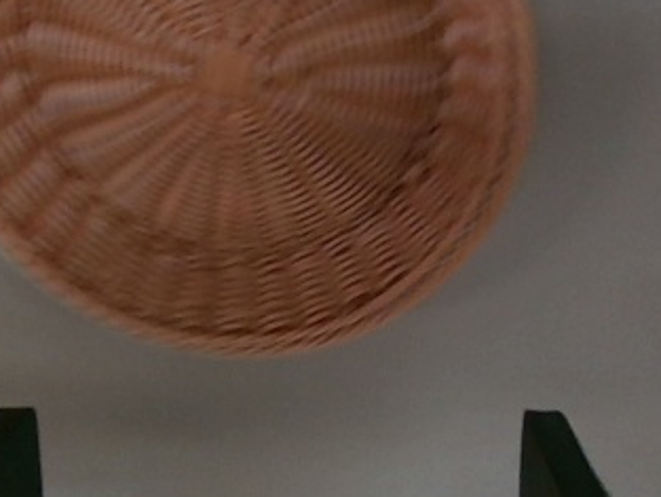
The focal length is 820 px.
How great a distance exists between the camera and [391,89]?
0.411 meters

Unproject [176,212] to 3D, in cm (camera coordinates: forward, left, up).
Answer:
(46.0, 8.6, 2.1)

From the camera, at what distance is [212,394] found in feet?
1.748

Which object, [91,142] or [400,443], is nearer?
[91,142]

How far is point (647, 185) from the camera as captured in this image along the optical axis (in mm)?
439

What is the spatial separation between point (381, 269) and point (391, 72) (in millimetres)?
102

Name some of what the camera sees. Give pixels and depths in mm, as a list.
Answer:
- basket (220, 45): 406 mm

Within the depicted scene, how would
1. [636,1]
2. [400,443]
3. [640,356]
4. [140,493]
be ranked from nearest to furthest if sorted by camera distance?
[636,1]
[640,356]
[400,443]
[140,493]

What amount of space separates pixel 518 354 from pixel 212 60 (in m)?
0.251

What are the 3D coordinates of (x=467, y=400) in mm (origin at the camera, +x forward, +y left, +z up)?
(518, -85, -93)

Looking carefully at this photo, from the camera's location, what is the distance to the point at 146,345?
51.8cm

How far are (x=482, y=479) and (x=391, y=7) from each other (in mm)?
317

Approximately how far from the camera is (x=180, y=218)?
1.515 ft

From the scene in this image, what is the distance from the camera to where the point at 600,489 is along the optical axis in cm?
12.2

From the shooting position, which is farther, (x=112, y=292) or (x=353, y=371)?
(x=353, y=371)

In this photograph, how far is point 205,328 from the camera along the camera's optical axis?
0.447 metres

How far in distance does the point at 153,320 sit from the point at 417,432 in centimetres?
19.0

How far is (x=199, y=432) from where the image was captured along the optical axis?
1.798ft
